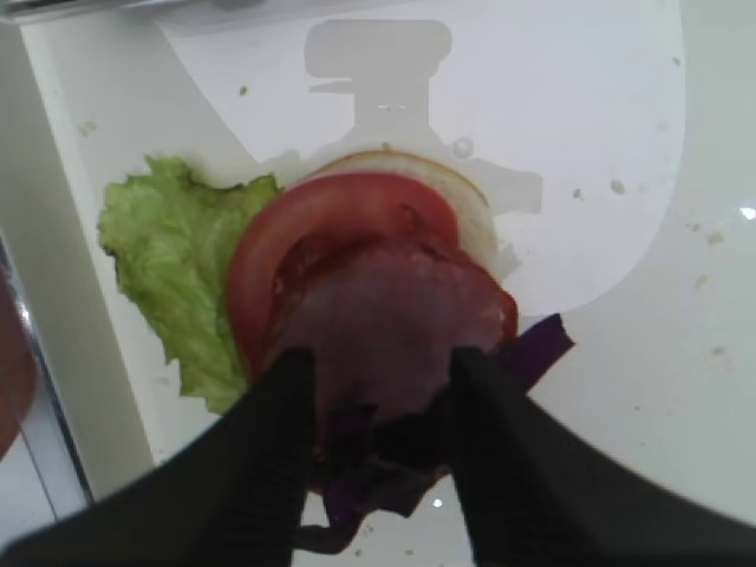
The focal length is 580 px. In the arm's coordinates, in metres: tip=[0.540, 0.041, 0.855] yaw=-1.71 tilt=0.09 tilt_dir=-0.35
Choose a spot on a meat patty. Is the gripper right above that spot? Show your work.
Meat patty: pixel (403, 312)
Going straight down, the gripper lands at: (381, 350)
Error right in the image: about 0.006 m
Error up in the image: about 0.009 m
Image right, in the arm's axes = (cos(yaw), sin(yaw)) = (cos(-1.71), sin(-1.71)) = (-0.139, -0.990)
Image up, in the arm's axes = (-sin(yaw), cos(yaw)) = (0.990, -0.139)
Move = error right * image right + error up * image up = 0.006 * (-0.139, -0.990) + 0.009 * (0.990, -0.139) = (0.008, -0.007) m
Target = tip + move = (0.540, 0.041) + (0.008, -0.007) = (0.548, 0.034) m
Length of the move = sqrt(0.008^2 + (-0.007)^2) = 0.011 m
Lined up (within 0.02 m)? 0.011 < 0.02, so yes
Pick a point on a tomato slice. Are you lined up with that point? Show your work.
Tomato slice: pixel (284, 236)
Going straight down, the gripper lands at: (381, 350)
Error right in the image: about -0.023 m
Error up in the image: about 0.026 m
Image right, in the arm's axes = (cos(yaw), sin(yaw)) = (cos(-1.71), sin(-1.71)) = (-0.139, -0.990)
Image up, in the arm's axes = (-sin(yaw), cos(yaw)) = (0.990, -0.139)
Move = error right * image right + error up * image up = -0.023 * (-0.139, -0.990) + 0.026 * (0.990, -0.139) = (0.029, 0.019) m
Target = tip + move = (0.540, 0.041) + (0.029, 0.019) = (0.569, 0.060) m
Length of the move = sqrt(0.029^2 + 0.019^2) = 0.035 m
Lined up (within 0.02 m)? 0.035 >= 0.02, so no
